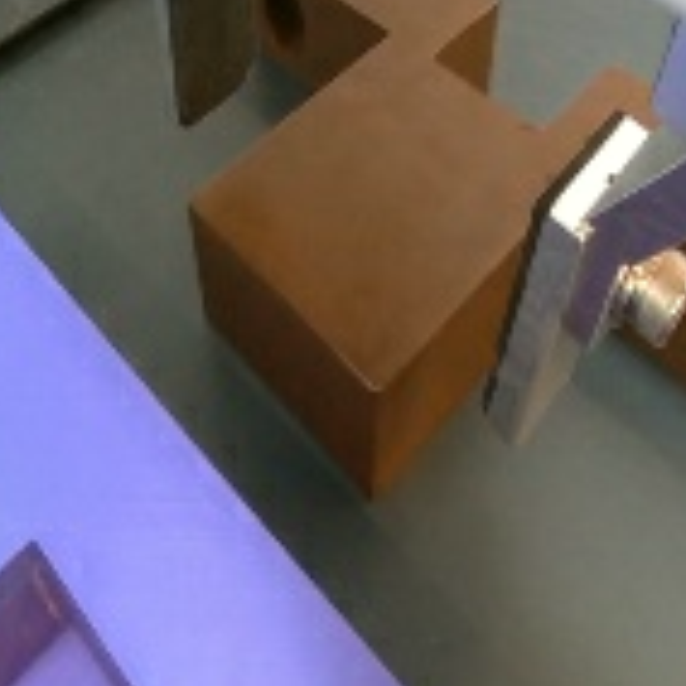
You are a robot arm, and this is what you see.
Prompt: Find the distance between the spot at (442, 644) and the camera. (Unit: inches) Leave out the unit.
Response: 5.9

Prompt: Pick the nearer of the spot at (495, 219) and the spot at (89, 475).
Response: spot at (89, 475)

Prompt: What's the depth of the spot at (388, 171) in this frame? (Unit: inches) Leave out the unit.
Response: 6.9

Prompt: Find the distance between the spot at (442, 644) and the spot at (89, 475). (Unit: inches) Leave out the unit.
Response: 3.1

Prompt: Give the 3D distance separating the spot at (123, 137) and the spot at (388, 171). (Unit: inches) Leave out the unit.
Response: 3.9

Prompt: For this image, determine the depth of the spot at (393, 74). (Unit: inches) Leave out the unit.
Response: 7.7

